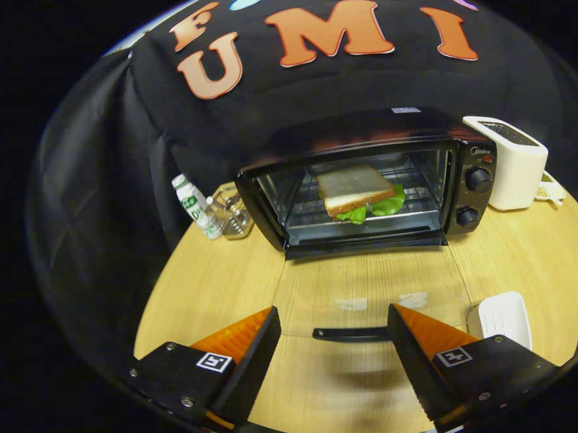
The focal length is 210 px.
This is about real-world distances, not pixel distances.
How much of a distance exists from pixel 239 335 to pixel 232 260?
32.2cm

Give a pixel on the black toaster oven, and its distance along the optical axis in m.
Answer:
(472,177), 0.171 m

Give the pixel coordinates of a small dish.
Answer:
(551, 190)

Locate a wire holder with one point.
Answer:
(231, 213)

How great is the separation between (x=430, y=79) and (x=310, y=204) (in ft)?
1.850

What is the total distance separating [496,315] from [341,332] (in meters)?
0.193

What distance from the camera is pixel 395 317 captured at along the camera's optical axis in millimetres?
116

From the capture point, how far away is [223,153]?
2.629 feet

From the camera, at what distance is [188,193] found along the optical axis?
16.43 inches

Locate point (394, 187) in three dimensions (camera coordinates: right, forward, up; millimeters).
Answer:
(142, 262, 48)

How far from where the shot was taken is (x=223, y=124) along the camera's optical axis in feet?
2.284

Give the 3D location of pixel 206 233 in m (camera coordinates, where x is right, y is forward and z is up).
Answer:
(-0.199, 0.482, -0.045)

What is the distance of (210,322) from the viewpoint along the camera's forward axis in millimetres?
306

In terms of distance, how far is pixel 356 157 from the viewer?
20.8 cm

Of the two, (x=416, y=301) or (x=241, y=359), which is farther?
(x=416, y=301)

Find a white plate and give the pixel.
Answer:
(501, 315)

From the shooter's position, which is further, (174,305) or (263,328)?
(174,305)

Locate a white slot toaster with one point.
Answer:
[513, 163]

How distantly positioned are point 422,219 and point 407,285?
12.0 centimetres

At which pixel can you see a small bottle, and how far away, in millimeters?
(194, 206), 429 millimeters

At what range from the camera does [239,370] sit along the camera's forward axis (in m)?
0.069

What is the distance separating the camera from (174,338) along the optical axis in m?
0.294

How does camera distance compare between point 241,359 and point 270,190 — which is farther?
point 270,190
